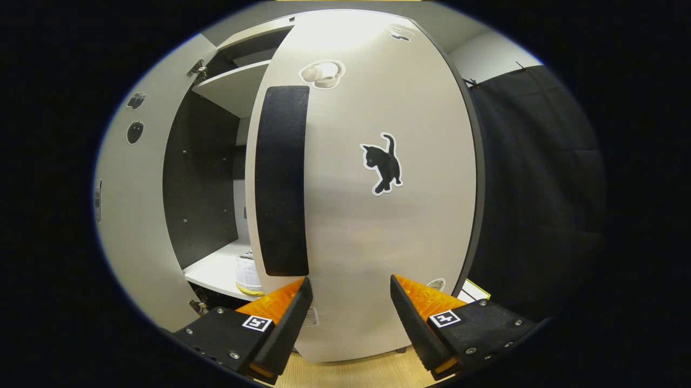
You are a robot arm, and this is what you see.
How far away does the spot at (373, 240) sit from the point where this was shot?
0.155 m

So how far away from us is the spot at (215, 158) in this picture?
0.360 m

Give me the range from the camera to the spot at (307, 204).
0.144 m

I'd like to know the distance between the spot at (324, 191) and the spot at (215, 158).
0.420 m

